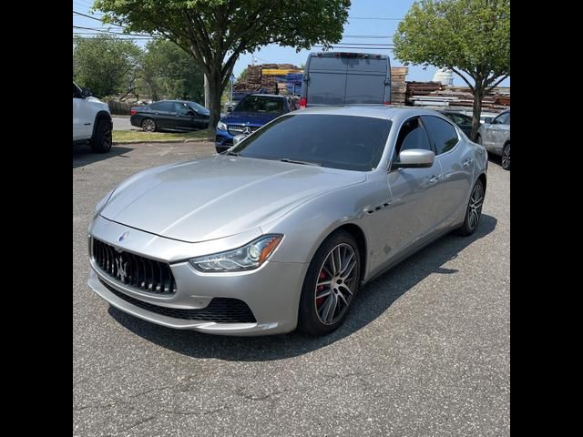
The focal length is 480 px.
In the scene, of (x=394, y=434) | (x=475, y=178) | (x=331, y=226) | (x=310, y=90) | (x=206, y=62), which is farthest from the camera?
(x=206, y=62)

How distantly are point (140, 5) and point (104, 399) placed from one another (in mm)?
15614

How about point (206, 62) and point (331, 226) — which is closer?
point (331, 226)

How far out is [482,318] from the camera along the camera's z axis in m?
3.49

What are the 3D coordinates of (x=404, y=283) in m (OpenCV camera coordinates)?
(0.95, 0.55, 4.02)

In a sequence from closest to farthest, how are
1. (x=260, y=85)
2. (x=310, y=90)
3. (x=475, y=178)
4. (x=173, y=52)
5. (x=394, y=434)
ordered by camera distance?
1. (x=394, y=434)
2. (x=475, y=178)
3. (x=310, y=90)
4. (x=260, y=85)
5. (x=173, y=52)

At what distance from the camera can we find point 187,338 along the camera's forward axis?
9.80ft

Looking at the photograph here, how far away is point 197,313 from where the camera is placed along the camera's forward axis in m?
2.67

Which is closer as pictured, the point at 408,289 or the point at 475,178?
the point at 408,289

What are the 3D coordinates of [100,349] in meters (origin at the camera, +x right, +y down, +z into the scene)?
(-1.15, 0.78, 2.87)

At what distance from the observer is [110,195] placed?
11.4ft

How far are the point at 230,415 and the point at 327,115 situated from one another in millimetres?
2865

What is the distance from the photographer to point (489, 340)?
3152 mm

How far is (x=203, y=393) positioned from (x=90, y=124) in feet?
31.7

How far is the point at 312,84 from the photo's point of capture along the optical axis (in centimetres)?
1251

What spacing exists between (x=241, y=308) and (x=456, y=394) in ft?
4.08

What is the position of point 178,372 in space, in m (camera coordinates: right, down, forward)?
(-0.63, 0.85, 2.64)

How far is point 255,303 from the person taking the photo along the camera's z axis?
8.71ft

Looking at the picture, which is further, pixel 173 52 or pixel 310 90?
pixel 173 52

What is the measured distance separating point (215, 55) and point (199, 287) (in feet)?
54.9

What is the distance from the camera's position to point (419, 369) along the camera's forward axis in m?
2.77

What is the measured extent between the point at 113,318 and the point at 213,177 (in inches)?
47.1

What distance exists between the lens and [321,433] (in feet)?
7.26
